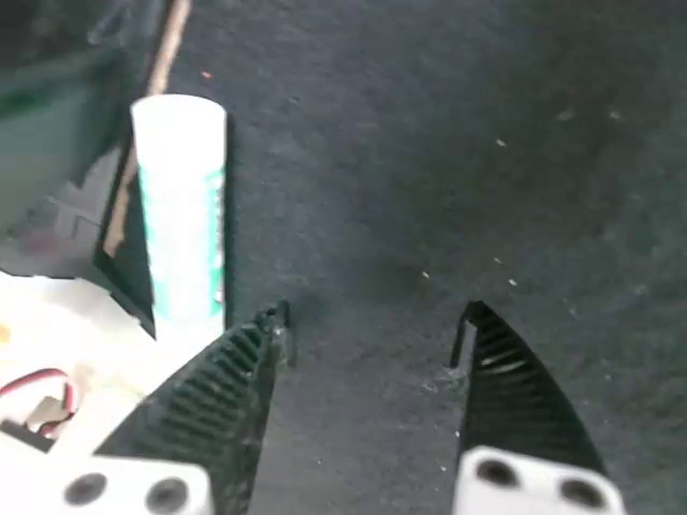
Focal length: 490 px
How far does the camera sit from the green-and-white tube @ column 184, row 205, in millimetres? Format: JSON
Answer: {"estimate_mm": 125}
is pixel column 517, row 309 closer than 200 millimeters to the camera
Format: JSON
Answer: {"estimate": true}
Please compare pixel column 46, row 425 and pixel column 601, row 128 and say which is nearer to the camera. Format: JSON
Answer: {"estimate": "pixel column 601, row 128"}
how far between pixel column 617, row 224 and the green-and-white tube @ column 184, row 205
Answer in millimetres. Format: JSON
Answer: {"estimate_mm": 114}
